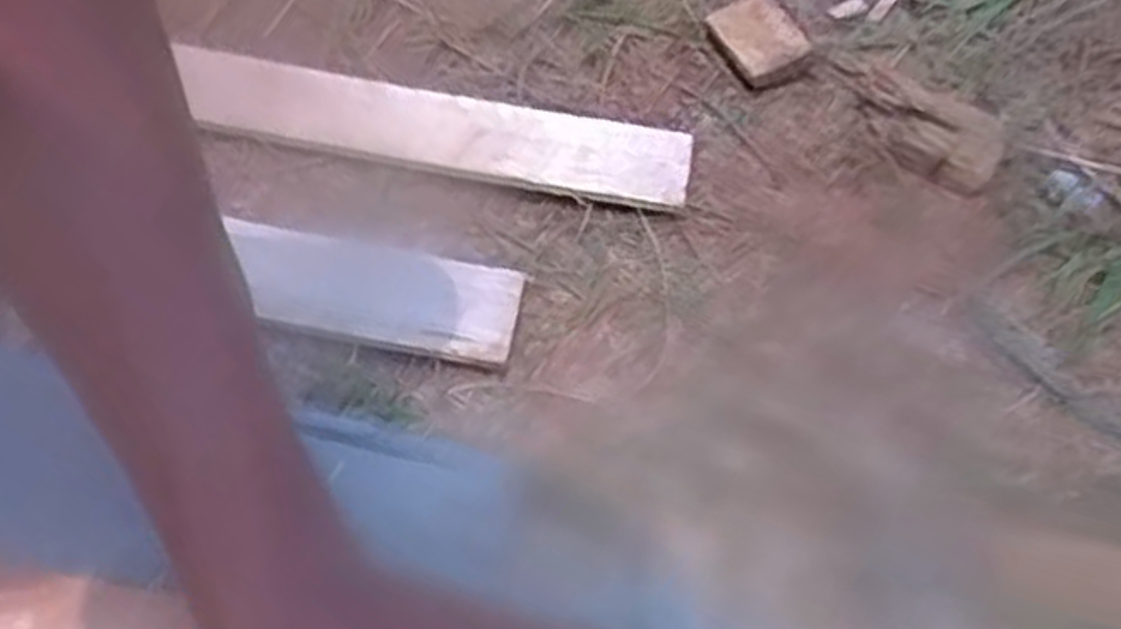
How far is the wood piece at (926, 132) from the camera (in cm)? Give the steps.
Endpoints: (826, 65), (1004, 151)
Physical size: about 15.1 cm
Size in pixels = sqrt((1004 - 826)^2 + (151 - 65)^2) = 198 px
Focal length: about 1090 px
Distance = focal length * physical size / size in pixels = 1090 * 15.1 / 198 = 83.1 cm
